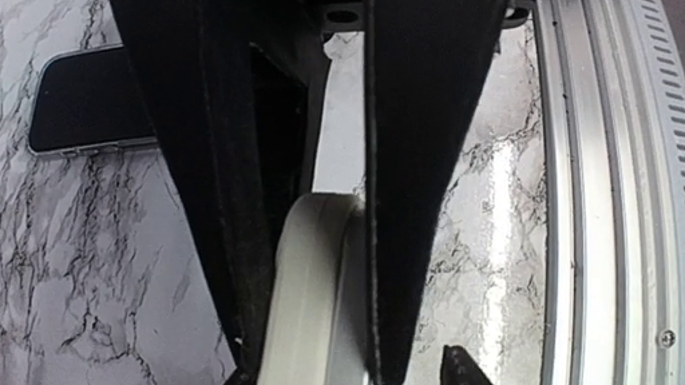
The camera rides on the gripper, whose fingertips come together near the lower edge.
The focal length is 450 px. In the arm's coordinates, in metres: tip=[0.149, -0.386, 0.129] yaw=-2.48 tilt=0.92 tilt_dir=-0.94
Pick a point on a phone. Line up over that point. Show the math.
Phone: at (84, 107)
Spot straight below the gripper: (358, 369)
Offset right in the image: about -0.164 m
Offset up in the image: about 0.135 m
Image right, in the arm's axes = (cos(yaw), sin(yaw)) = (cos(-2.48), sin(-2.48)) = (-0.789, -0.614)
Image up, in the arm's axes = (-sin(yaw), cos(yaw)) = (0.614, -0.789)
Move = offset right * image right + offset up * image up = -0.164 * (-0.789, -0.614) + 0.135 * (0.614, -0.789) = (0.212, -0.006) m
Goal = tip + move = (0.149, -0.386) + (0.212, -0.006) = (0.361, -0.392) m
Distance to move = sqrt(0.212^2 + (-0.006)^2) = 0.212 m
Lined up before moving (within 0.02 m)? 0.212 >= 0.02, so no
